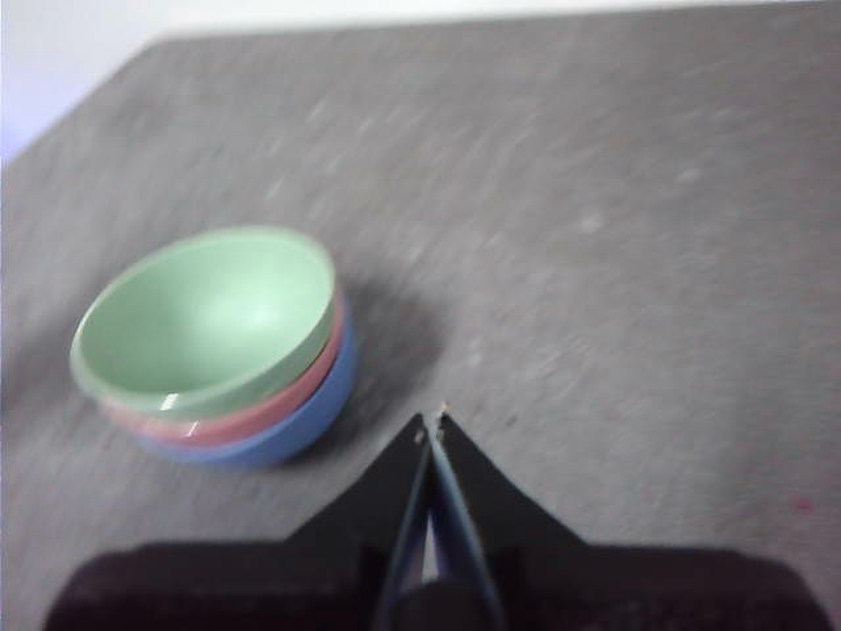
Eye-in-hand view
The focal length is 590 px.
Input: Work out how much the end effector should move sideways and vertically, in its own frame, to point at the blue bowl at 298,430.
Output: left by 75 mm, then down by 114 mm
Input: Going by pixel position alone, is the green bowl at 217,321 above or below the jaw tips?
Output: above
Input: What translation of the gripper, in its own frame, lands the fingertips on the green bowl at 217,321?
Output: left by 152 mm, then down by 86 mm, then forward by 279 mm
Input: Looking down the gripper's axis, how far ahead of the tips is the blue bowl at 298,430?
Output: about 179 mm
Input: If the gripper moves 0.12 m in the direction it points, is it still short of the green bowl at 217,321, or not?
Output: yes
